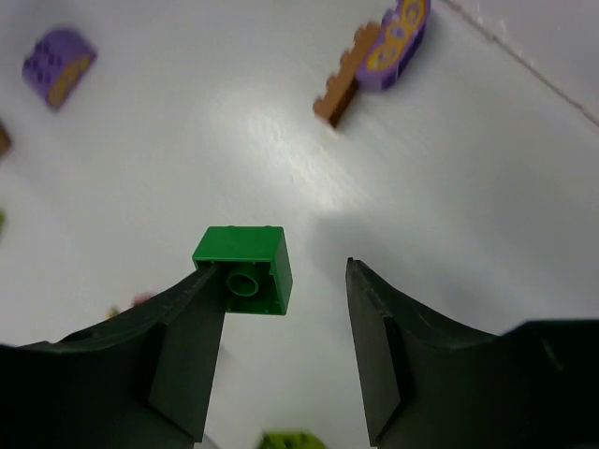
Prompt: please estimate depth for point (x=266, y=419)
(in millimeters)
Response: 280 mm

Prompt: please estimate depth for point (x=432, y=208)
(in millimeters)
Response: 240 mm

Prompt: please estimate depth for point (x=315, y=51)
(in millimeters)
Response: 251 mm

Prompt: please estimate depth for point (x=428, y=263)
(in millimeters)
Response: 243 mm

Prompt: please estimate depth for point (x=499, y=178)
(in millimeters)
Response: 229 mm

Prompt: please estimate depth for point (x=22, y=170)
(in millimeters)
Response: 321 mm

